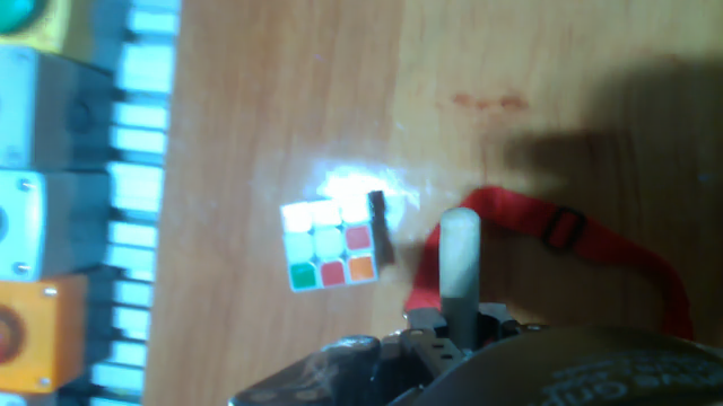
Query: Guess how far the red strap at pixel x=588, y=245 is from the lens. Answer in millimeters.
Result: 344 mm.
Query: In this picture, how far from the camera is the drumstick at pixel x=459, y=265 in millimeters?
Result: 162 mm.
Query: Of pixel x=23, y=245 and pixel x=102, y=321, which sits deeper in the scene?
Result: Pixel x=102, y=321.
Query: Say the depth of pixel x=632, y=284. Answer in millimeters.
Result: 348 mm.
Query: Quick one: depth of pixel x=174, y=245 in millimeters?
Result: 379 mm.
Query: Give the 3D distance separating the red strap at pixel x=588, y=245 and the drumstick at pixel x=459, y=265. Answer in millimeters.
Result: 218 mm.
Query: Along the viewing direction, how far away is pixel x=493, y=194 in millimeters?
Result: 348 mm.
